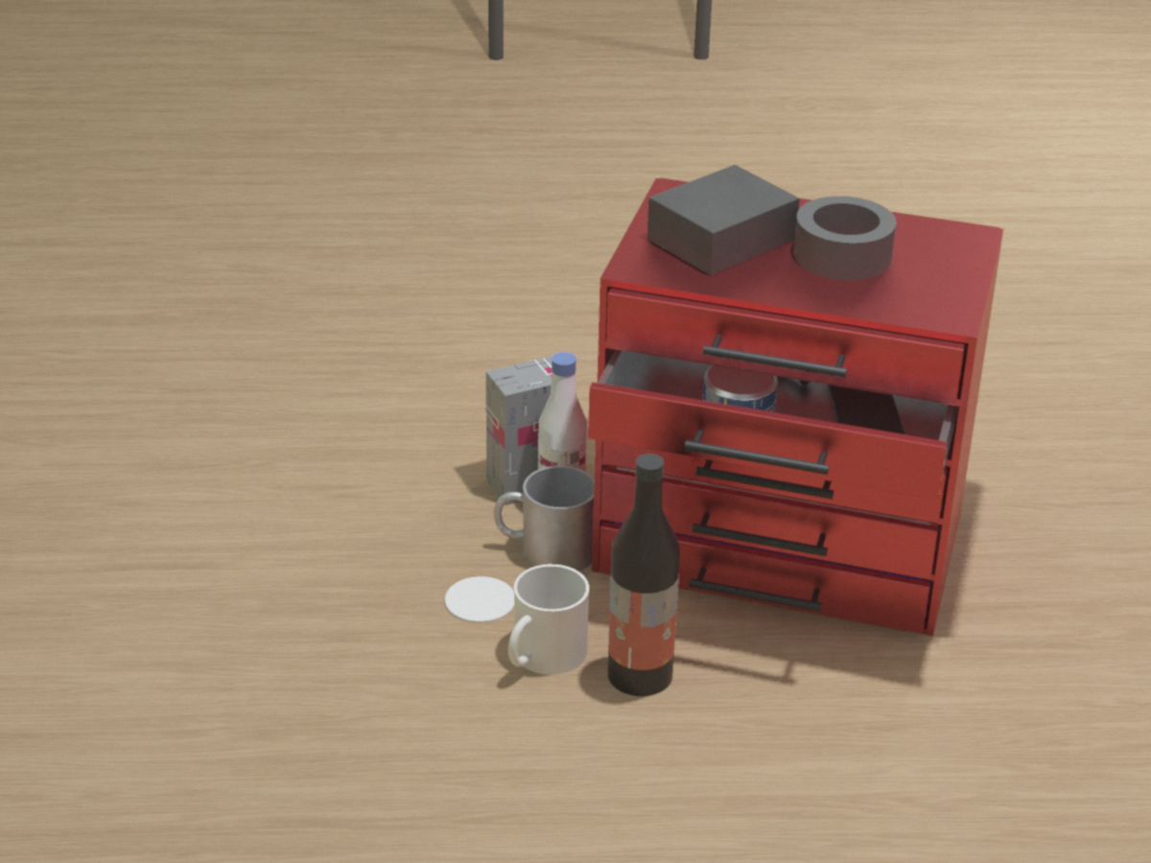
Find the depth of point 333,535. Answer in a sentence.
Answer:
I'd say 262 cm.
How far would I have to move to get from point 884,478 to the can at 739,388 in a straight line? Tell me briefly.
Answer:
roughly 21 cm
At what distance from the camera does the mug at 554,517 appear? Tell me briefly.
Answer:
About 251 cm from the camera.
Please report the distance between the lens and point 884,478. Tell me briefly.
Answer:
227 cm, roughly.
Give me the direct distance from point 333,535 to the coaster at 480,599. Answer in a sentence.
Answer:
My estimate is 23 cm.
